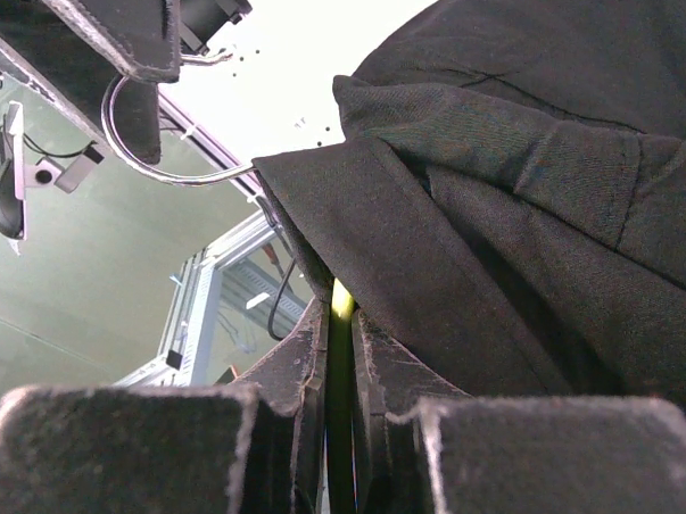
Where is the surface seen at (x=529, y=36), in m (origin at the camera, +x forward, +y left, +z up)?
(0.195, -0.083, 0.098)

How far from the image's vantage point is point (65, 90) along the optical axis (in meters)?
0.143

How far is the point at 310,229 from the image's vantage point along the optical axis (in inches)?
4.98

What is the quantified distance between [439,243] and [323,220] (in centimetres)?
3.5

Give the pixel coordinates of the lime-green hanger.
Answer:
[341,298]

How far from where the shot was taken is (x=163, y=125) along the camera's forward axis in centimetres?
75.3

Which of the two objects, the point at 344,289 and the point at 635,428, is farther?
the point at 344,289

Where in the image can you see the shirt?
(525, 185)

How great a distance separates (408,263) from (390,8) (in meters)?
0.653

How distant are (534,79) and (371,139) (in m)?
0.096

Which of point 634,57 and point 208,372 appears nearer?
point 634,57

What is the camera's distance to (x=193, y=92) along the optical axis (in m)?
0.730

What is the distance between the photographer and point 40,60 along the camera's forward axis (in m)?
0.143

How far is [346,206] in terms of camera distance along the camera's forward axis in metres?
0.132

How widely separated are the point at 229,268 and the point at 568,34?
2.738ft

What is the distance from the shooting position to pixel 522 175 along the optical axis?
14.5 centimetres

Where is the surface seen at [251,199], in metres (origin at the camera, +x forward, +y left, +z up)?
(0.866, 0.177, 0.112)

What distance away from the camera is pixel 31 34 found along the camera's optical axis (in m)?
0.146

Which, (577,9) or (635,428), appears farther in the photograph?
(577,9)
